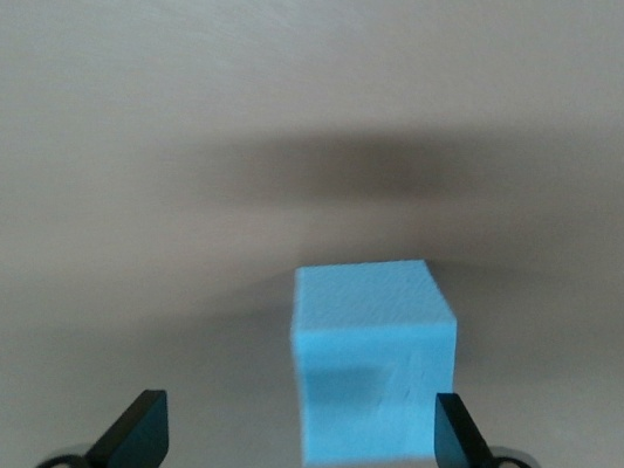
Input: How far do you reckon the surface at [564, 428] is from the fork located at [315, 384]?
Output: This photo doesn't show any fork.
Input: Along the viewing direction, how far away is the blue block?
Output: ~152 mm
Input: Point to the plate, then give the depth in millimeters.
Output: This photo doesn't show any plate.
